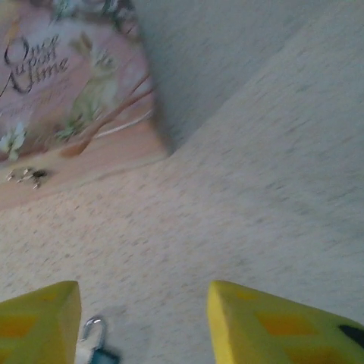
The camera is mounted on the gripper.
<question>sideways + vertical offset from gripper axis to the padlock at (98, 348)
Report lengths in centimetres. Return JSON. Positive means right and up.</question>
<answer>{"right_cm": -3.8, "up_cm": -17.3}</answer>
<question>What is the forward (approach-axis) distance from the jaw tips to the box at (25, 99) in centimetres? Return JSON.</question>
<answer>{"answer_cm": 18.2}</answer>
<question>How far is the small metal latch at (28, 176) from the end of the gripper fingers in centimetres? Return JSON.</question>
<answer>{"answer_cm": 18.8}</answer>
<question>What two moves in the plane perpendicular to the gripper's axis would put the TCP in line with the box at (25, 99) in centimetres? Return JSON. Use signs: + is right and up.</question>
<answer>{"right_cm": -9.7, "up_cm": 2.7}</answer>
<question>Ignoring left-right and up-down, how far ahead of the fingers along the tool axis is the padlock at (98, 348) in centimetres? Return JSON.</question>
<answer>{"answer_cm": 10.2}</answer>
